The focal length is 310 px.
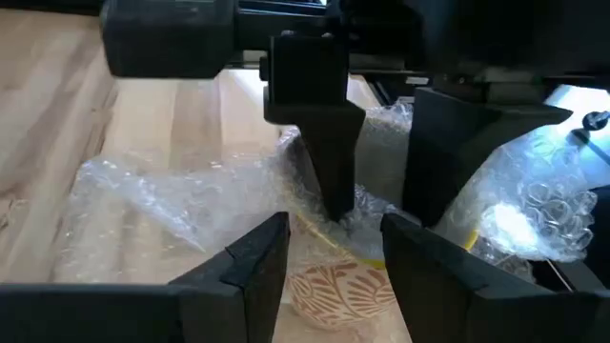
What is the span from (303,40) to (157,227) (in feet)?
0.571

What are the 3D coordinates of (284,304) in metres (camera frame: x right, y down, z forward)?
(-0.015, 0.082, 0.195)

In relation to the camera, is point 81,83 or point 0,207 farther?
point 81,83

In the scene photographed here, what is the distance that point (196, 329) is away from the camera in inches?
1.56

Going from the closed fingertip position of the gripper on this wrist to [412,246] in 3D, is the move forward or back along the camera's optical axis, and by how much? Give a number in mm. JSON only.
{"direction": "back", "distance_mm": 28}

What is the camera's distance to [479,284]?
60 millimetres

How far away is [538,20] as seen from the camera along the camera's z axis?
0.059m

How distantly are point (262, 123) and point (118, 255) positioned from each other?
0.169 metres

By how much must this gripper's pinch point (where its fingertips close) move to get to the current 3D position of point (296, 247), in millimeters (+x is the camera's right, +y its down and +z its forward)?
(-15, 10, 17)

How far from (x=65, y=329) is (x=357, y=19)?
102 millimetres

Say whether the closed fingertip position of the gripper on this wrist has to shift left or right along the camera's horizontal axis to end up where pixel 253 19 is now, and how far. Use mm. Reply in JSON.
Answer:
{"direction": "left", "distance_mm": 29}

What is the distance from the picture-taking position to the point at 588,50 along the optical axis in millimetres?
63

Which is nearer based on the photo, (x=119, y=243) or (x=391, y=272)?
(x=391, y=272)

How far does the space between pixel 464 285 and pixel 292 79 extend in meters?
0.078

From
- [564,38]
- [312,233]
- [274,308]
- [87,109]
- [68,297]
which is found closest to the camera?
[68,297]

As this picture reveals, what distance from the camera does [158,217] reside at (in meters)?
0.212

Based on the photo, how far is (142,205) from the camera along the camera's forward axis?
0.713 ft

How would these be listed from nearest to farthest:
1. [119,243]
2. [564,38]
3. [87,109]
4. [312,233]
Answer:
[564,38]
[312,233]
[119,243]
[87,109]

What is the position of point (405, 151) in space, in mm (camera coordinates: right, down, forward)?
(45, -11, 143)

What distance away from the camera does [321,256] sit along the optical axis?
12.6 cm

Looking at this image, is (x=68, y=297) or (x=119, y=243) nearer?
(x=68, y=297)

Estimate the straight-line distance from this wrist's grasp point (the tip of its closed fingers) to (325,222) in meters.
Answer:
0.019

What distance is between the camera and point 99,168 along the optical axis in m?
0.236

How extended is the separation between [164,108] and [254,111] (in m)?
0.085

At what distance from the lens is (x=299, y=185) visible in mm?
133

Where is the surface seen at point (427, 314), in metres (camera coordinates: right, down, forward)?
(0.029, 0.034, 0.075)

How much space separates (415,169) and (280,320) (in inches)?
4.84
